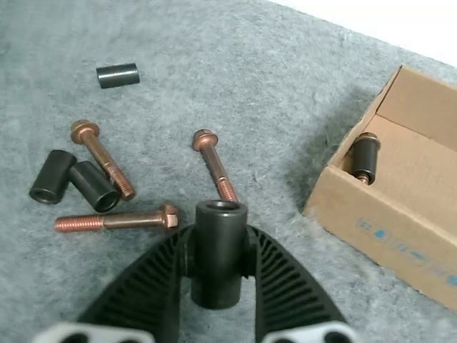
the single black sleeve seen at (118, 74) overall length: 0.03m
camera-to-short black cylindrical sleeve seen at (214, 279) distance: 0.12m
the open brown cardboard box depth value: 0.17m
